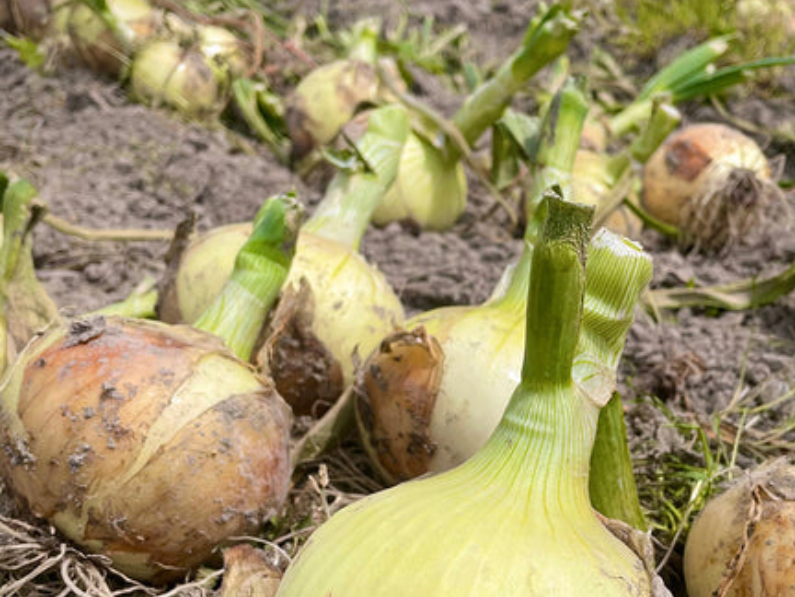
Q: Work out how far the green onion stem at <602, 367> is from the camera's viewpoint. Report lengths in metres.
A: 0.350 m.
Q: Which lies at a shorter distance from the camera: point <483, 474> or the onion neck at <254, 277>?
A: Point <483, 474>.
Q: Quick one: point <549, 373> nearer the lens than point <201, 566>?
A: Yes.
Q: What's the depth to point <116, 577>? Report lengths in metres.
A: 0.387 m.
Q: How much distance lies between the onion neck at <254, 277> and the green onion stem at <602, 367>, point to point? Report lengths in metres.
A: 0.111 m.
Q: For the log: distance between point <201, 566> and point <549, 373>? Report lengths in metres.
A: 0.117 m.
